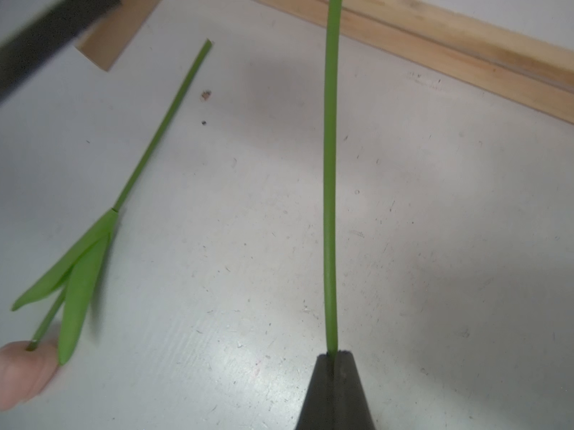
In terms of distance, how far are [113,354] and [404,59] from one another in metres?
0.329

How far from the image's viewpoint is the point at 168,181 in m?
0.232

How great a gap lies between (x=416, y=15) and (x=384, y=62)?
43mm

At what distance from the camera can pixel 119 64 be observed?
28.1 centimetres

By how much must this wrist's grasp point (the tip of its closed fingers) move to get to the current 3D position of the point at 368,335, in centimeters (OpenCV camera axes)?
(4.1, 2.6, 7.0)

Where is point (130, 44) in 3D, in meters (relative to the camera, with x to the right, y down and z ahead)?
(-0.162, -0.167, 0.284)

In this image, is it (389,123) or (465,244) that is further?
(389,123)

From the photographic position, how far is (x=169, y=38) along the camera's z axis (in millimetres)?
274

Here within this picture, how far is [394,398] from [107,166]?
303 millimetres

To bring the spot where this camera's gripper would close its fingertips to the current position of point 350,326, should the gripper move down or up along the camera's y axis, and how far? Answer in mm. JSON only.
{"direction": "down", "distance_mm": 21}

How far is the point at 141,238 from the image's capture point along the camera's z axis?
223 mm

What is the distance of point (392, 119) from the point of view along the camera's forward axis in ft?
0.643

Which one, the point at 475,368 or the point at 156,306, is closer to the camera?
the point at 475,368

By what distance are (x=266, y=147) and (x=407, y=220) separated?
131mm

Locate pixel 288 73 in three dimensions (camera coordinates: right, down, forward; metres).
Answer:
(0.004, -0.123, 0.231)

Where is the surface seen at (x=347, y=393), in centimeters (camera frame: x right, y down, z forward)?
(1.8, 4.9, 6.7)

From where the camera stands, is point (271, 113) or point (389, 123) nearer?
point (389, 123)

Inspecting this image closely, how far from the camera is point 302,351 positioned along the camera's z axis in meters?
0.169

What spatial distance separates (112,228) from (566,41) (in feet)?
1.341

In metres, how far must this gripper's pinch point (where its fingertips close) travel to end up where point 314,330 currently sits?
0.084

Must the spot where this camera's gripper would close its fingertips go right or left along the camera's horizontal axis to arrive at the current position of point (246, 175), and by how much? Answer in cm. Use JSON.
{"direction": "left", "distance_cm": 5.0}

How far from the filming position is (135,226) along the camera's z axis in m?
0.228

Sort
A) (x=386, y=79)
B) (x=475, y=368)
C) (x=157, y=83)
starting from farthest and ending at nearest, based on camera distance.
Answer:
(x=157, y=83) → (x=386, y=79) → (x=475, y=368)

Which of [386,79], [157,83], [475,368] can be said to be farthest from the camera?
[157,83]

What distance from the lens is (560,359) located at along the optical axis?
130 millimetres

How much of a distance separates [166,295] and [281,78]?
0.204 metres

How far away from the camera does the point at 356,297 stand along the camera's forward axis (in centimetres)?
17.0
